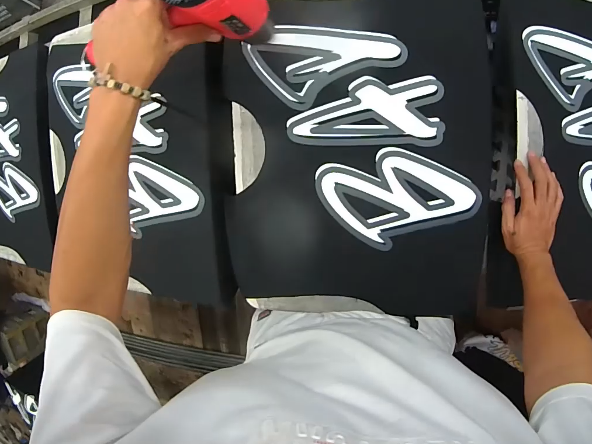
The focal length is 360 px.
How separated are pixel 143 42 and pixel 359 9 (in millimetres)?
348

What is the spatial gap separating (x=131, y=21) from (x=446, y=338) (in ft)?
2.088

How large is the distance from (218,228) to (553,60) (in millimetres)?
634

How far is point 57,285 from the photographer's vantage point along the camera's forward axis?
302 mm

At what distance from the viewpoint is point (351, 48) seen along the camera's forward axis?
1.598 ft

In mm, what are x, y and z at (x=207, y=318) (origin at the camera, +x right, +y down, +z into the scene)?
(-393, 440, 1551)

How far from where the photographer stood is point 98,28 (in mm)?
284

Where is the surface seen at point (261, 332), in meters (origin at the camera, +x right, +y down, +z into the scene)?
(-0.056, 0.187, 0.586)

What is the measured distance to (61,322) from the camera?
0.269m

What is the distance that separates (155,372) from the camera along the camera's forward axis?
173.6 centimetres

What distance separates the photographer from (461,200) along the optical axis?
1.696 feet

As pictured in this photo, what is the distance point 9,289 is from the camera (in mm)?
2044

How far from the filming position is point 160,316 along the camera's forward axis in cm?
157.3

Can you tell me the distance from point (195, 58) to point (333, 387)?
0.518 metres

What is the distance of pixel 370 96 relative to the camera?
1.649ft

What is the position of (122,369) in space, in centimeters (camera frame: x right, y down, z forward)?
(-15.5, 13.9, 28.1)

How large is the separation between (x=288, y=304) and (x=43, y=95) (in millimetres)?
686
